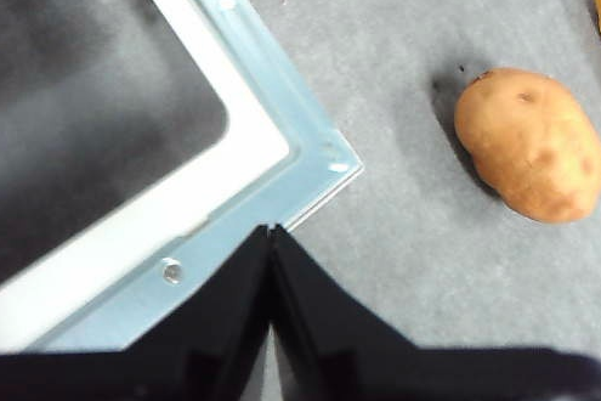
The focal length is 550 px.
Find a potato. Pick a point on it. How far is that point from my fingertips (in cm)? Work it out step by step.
Where the fingertips would meet: pixel (273, 264), depth: about 12.3 cm
Potato: pixel (533, 143), depth: about 28.5 cm
Forward = object depth - fingertip depth = 28.5 - 12.3 = 16.2 cm
Right of the fingertips: about 13.5 cm
Down from the fingertips: about -2.3 cm
Straight-line distance = sqrt(forward^2 + right^2 + down^2) = sqrt(16.2^2 + 13.5^2 + (-2.3)^2) = 21.2 cm
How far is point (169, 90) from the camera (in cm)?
25.5
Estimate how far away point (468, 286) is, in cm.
31.6
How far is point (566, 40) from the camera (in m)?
0.386
